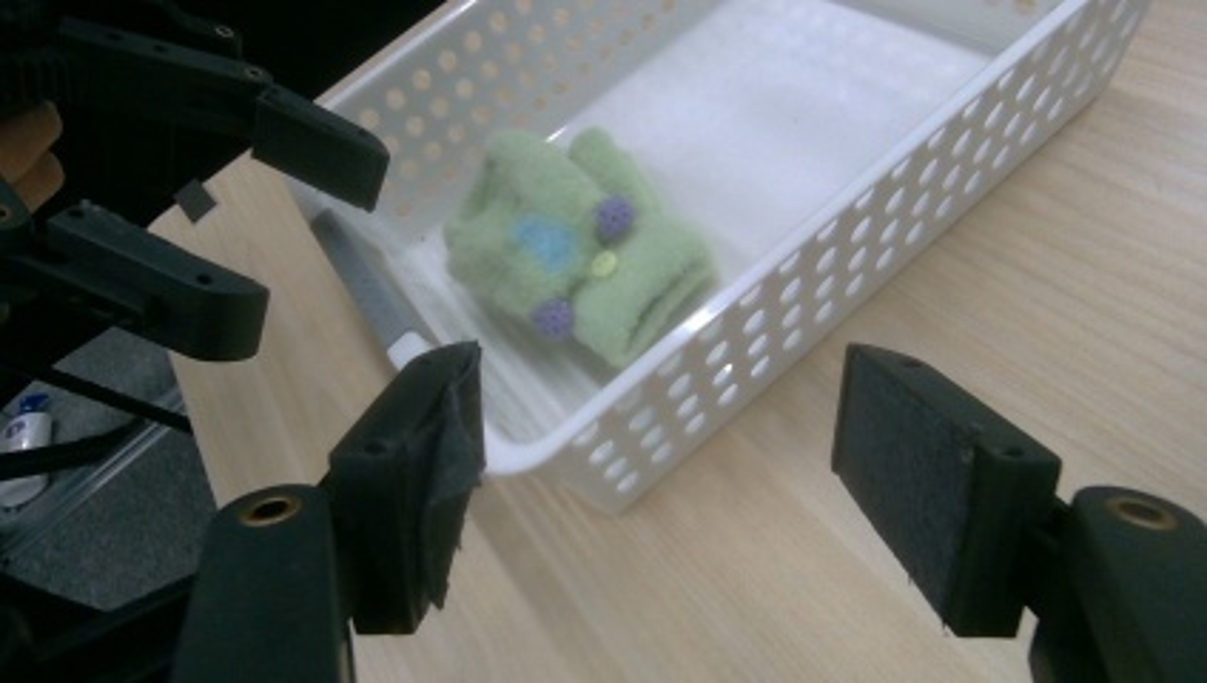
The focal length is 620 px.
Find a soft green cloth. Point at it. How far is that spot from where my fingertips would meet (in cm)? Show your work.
Where the fingertips would meet: pixel (651, 377), depth ~ 11.2 cm
Soft green cloth: pixel (570, 251), depth ~ 23.3 cm
Ahead = object depth - fingertip depth = 23.3 - 11.2 = 12.1 cm
Right of the fingertips ~ -2.1 cm
Down from the fingertips ~ -4.0 cm
Total distance = sqrt(ahead**2 + right**2 + down**2) = sqrt(12.1**2 + (-2.1)**2 + (-4.0)**2) = 12.9 cm
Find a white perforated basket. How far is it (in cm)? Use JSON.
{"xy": [824, 120], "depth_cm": 28.4}
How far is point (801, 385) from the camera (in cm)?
22.4
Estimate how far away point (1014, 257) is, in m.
0.223
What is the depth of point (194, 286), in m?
0.123
